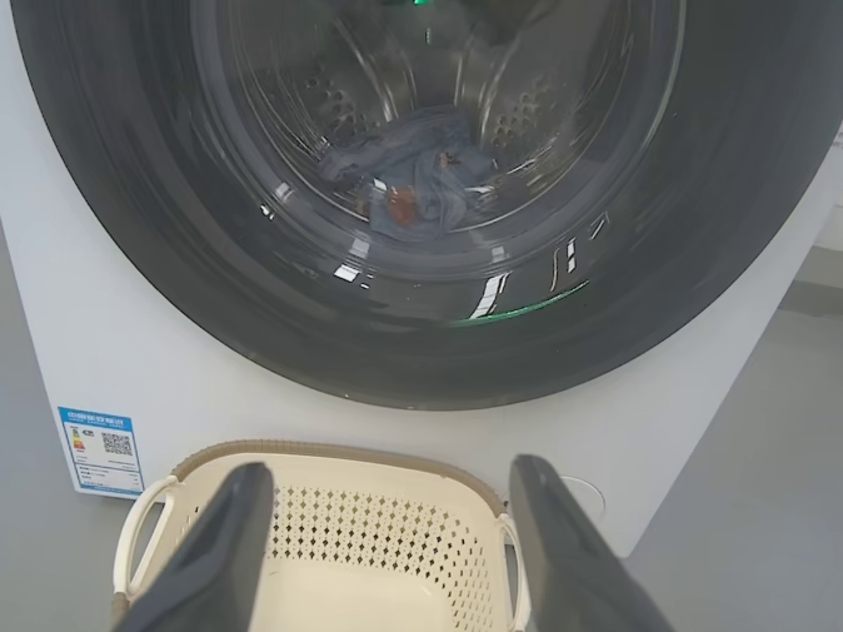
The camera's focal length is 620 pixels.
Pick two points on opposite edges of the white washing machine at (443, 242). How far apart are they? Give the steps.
True span ≈ 57.7 cm
Endpoints: (8, 242), (811, 242)
Span in pixels = 811 − 8 = 803 px
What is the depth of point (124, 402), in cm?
52.5
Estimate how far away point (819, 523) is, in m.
0.76
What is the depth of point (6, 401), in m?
0.70
